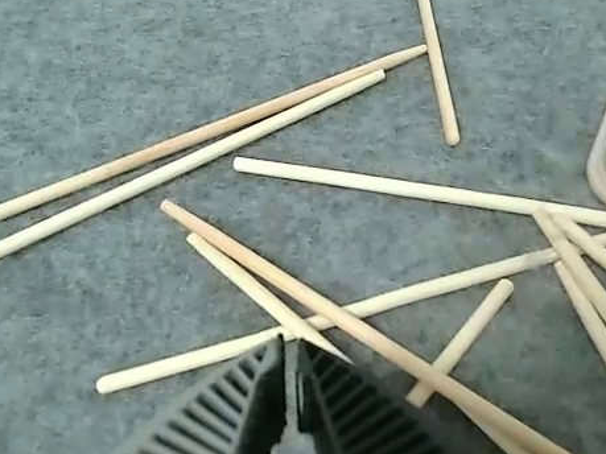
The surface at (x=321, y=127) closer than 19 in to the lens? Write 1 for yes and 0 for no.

1

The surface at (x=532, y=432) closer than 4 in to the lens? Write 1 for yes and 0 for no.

0

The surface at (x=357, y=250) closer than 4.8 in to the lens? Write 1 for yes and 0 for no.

0

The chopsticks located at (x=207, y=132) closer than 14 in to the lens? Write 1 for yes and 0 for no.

1

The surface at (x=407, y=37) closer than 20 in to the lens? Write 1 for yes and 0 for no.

1

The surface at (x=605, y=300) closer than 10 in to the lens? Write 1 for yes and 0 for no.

1

